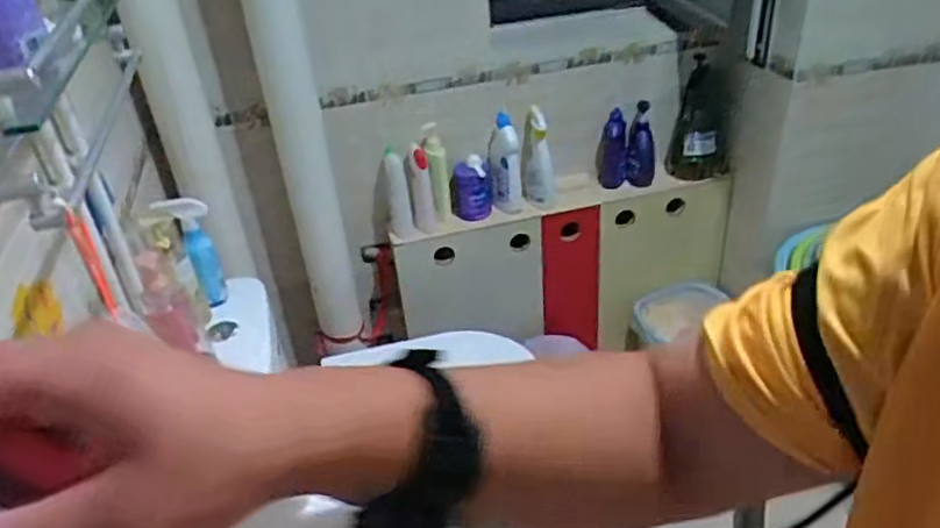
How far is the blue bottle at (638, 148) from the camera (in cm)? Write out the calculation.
Edges: (641, 100), (640, 187)
True size ≈ 21.4 cm
Size in pixels = √((641 − 640)² + (187 − 100)²) = 87 px
Focal length ≈ 720 px
Depth = focal length × true size ÷ size in pixels = 720 × 21.4 ÷ 87 = 177.1 cm
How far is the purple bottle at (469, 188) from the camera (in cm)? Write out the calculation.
Edges: (469, 155), (474, 221)
True size ≈ 16.6 cm
Size in pixels = √((474 − 469)² + (221 − 155)²) = 66 px
Depth = focal length × true size ÷ size in pixels = 720 × 16.6 ÷ 66 = 181.1 cm
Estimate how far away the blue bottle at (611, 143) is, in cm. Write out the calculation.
Edges: (614, 107), (613, 189)
True size ≈ 20.3 cm
Size in pixels = √((614 − 613)² + (189 − 107)²) = 82 px
Depth = focal length × true size ÷ size in pixels = 720 × 20.3 ÷ 82 = 178.2 cm
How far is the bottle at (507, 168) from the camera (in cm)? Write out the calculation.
Edges: (502, 110), (508, 213)
True size ≈ 25.3 cm
Size in pixels = √((508 − 502)² + (213 − 110)²) = 103 px
Depth = focal length × true size ÷ size in pixels = 720 × 25.3 ÷ 103 = 176.9 cm
